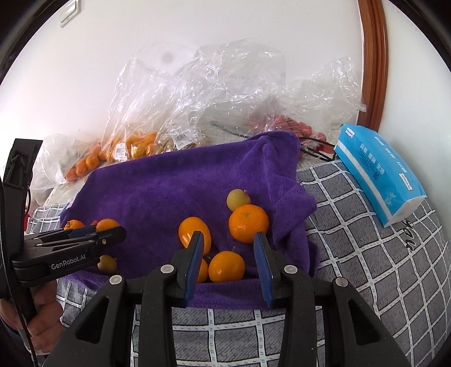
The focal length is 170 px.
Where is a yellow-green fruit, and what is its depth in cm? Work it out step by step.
Location: (238, 199)
Edge pixels: (226, 203), (246, 194)
Apparent size = √((246 - 226)² + (203 - 194)²) = 22 px
Real size ≈ 2.5 cm
Depth = focal length × real size / apparent size = 170 × 2.5 / 22 = 19.3 cm
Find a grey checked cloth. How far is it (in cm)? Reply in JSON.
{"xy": [366, 268], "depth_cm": 12.2}
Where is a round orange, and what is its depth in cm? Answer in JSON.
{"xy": [248, 223], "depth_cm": 16.2}
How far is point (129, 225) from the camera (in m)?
0.207
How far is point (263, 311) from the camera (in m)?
0.124
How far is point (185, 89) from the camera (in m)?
0.259
